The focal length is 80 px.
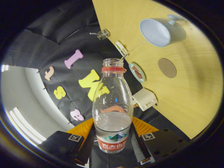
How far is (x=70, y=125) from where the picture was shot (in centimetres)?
117.1

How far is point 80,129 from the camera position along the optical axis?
0.088m

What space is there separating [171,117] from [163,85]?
1.171 ft

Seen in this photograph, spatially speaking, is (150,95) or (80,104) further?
(80,104)

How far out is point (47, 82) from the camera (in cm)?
100.2

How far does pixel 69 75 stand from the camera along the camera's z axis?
2.989ft

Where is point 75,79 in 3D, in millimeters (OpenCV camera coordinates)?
(-477, -68, 913)

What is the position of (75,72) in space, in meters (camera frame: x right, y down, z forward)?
(-0.461, -0.173, 0.890)

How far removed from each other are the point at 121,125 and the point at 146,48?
376 mm

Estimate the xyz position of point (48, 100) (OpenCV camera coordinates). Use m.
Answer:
(-1.291, 0.362, 1.130)

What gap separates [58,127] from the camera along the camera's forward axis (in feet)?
4.353

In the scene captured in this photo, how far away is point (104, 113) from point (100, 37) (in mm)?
679

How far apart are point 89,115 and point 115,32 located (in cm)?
116.8

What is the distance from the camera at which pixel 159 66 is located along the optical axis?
1.020ft

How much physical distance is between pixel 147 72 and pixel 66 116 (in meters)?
1.444

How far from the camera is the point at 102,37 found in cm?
53.4

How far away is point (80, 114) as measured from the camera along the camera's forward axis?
1.015m

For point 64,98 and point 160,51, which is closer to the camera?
point 160,51

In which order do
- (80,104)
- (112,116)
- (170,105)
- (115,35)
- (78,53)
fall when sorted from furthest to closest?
(80,104)
(78,53)
(115,35)
(170,105)
(112,116)

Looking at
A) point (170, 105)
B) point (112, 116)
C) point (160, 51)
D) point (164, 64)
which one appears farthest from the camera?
point (170, 105)

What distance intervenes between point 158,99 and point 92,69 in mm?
766

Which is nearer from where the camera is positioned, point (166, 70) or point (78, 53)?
point (166, 70)

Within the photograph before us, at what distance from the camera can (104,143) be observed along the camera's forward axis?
9.2cm
